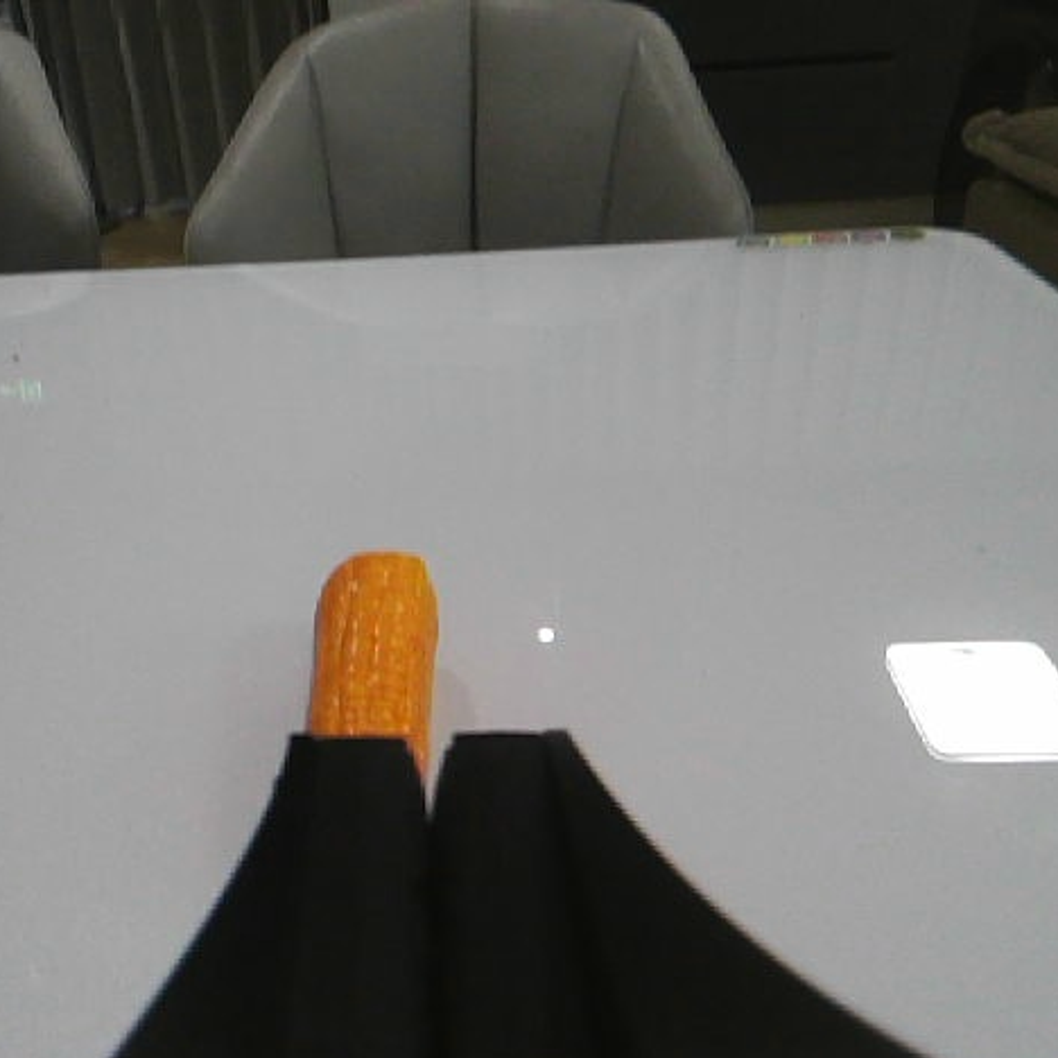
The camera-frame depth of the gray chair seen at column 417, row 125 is 1005mm.
